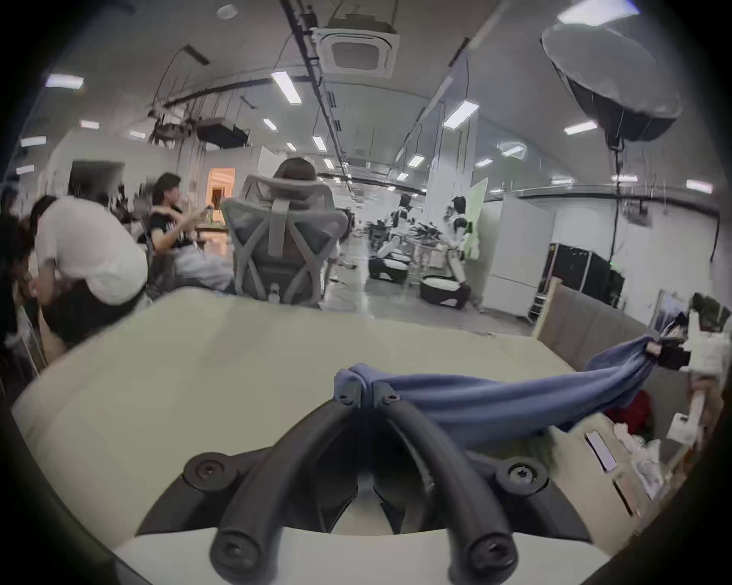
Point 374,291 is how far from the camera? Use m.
3.03 m
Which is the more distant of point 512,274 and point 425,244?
Point 425,244
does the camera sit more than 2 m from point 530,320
Yes
